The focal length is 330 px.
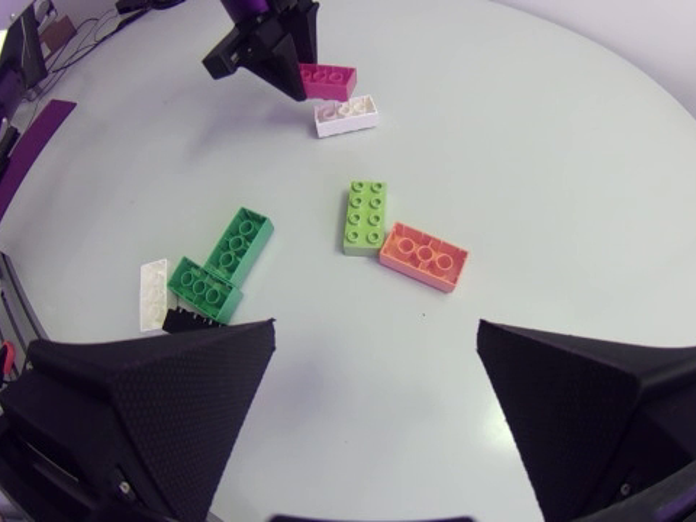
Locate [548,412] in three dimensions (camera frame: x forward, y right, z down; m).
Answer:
(0.063, 0.047, 0.038)

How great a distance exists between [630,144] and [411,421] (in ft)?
1.408

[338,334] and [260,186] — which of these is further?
[260,186]

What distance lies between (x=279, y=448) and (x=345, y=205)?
0.700ft

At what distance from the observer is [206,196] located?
0.315m

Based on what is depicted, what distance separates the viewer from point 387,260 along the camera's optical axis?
25.0 cm

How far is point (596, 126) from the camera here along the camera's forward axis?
1.018 ft

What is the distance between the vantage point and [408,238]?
251 mm

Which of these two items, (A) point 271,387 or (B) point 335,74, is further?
(B) point 335,74

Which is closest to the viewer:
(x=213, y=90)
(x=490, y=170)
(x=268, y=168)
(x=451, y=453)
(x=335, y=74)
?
(x=451, y=453)

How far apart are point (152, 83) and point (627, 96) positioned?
2.589 ft

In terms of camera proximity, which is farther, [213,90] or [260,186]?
[213,90]

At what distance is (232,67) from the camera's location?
0.650ft

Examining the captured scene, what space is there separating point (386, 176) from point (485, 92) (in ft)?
0.608

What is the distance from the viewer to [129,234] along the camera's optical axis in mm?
310

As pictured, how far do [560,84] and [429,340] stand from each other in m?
0.399

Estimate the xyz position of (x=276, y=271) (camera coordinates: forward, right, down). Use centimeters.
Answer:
(27.6, -6.1, 0.9)

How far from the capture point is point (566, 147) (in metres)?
0.300

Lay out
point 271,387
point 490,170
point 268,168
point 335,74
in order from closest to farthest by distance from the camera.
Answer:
point 271,387
point 335,74
point 490,170
point 268,168

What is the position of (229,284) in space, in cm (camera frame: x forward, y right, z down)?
(25.0, -9.4, 1.9)

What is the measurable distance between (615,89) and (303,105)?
48.2 centimetres

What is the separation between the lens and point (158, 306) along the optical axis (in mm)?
251

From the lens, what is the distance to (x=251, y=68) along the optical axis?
236mm
